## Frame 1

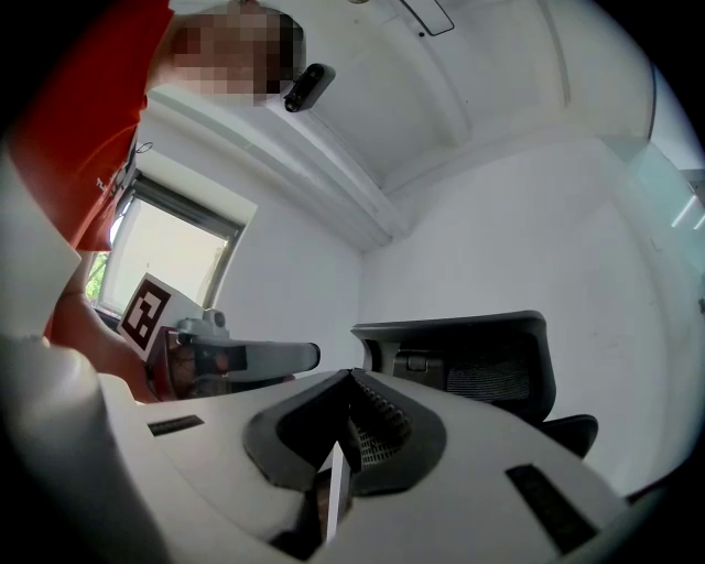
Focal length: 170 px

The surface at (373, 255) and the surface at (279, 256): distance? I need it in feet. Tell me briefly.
About 3.2ft, straight-line.
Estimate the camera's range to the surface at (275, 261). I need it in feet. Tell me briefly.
I'd say 3.3ft.
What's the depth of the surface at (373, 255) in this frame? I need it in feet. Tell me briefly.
Looks like 5.6ft.
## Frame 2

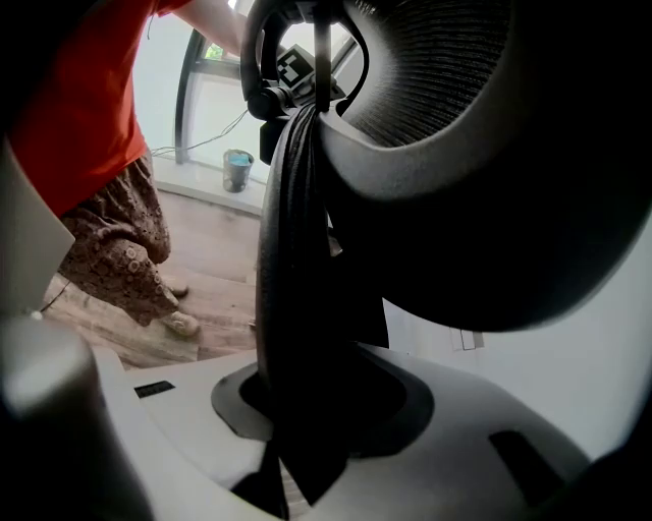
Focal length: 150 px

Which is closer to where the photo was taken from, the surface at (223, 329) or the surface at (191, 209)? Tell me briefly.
The surface at (223, 329), I think.
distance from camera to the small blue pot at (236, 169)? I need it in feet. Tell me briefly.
The depth is 3.3ft.
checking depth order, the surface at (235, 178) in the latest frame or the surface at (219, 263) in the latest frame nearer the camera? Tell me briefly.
The nearer one is the surface at (219, 263) in the latest frame.
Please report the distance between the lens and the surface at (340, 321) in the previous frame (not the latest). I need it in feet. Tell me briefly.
Around 4.5ft.
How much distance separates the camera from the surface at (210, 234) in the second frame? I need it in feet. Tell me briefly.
3.2ft or so.
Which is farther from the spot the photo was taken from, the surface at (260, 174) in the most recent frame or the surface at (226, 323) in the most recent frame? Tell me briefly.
The more distant is the surface at (260, 174) in the most recent frame.
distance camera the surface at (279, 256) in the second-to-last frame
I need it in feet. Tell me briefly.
I'd say 3.4ft.
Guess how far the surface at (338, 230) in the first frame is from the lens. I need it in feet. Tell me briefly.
Roughly 5.0ft from the viewpoint.
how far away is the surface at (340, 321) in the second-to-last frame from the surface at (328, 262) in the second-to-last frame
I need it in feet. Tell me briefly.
Estimated: 1.6ft.
